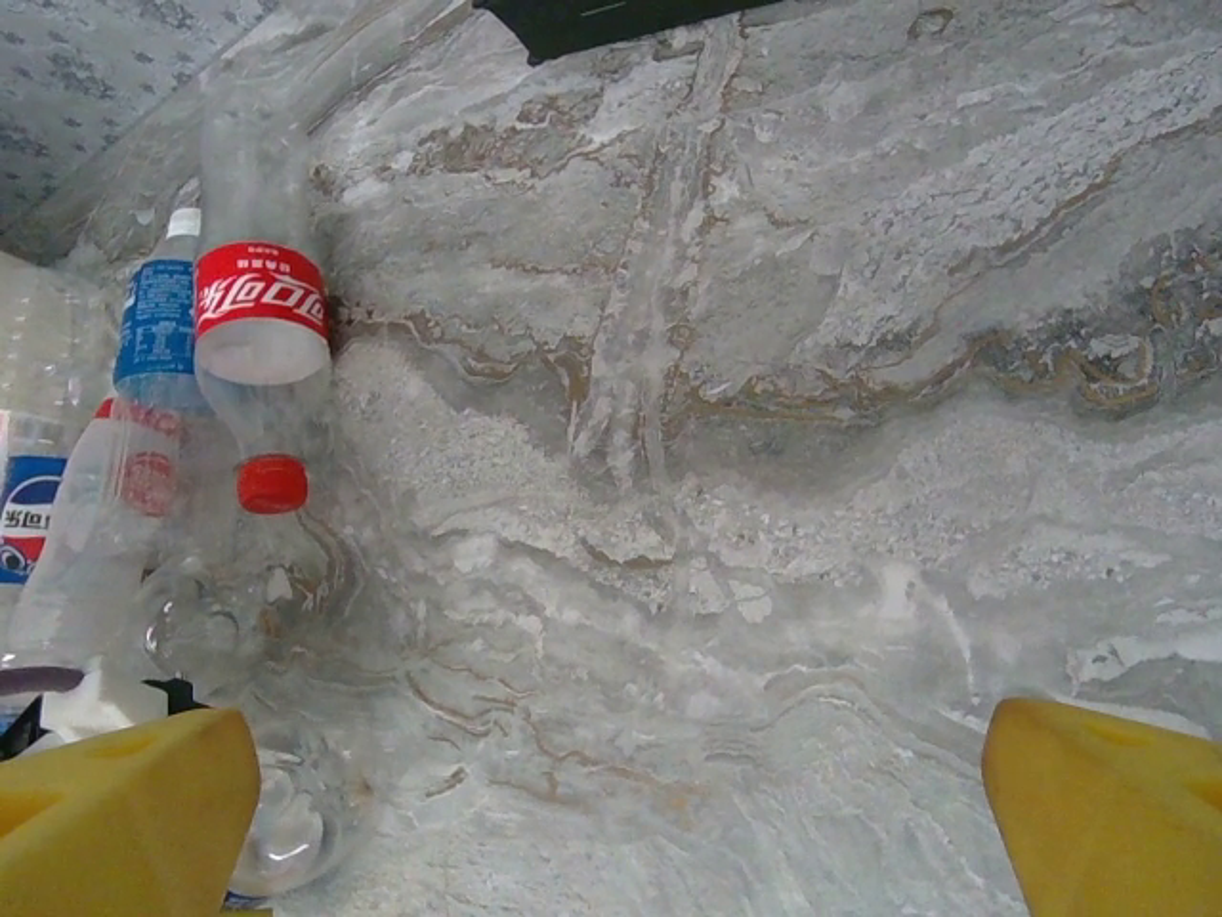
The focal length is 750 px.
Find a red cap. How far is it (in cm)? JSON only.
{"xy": [273, 486], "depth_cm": 33.6}
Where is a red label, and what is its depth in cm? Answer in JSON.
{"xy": [243, 277], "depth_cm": 35.6}
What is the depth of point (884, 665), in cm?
21.9
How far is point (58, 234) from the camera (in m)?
0.65
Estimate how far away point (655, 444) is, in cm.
27.8
